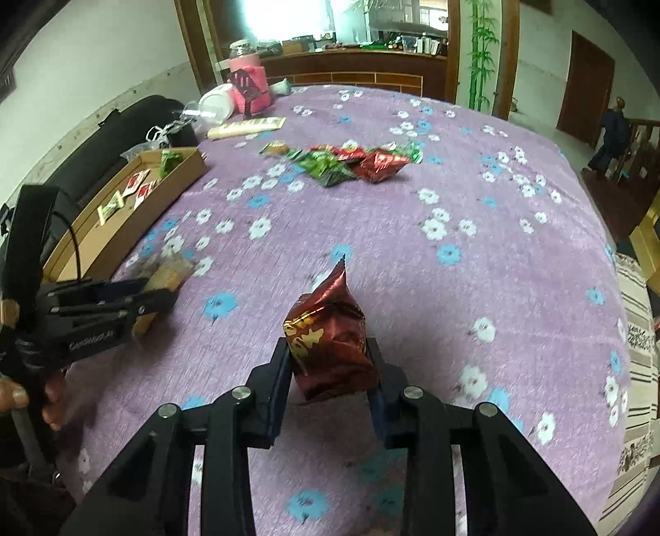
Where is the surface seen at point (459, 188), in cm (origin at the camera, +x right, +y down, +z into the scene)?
(14.8, -10.0, 24.4)

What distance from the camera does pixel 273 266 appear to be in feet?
0.669

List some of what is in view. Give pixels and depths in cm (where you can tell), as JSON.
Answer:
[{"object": "black sofa", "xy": [103, 132]}, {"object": "red foil snack bag", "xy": [330, 342], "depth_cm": 9.1}]

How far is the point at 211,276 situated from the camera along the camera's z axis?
0.673 feet

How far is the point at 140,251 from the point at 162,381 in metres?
0.170

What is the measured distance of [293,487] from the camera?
10.8cm

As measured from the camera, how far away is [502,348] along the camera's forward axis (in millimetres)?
141

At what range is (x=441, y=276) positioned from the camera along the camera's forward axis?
182mm

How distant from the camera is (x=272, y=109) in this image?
1.504 ft

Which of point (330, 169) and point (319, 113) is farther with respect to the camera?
point (319, 113)

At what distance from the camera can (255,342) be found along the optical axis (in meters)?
0.167

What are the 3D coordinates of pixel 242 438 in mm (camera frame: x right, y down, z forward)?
(-25, 47, 61)

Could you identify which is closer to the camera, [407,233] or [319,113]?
[407,233]

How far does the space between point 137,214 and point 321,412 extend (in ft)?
0.938

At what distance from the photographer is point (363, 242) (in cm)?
21.0

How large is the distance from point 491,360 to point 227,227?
25.6 centimetres

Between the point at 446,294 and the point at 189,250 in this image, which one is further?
the point at 189,250

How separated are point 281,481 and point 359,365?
9.8cm
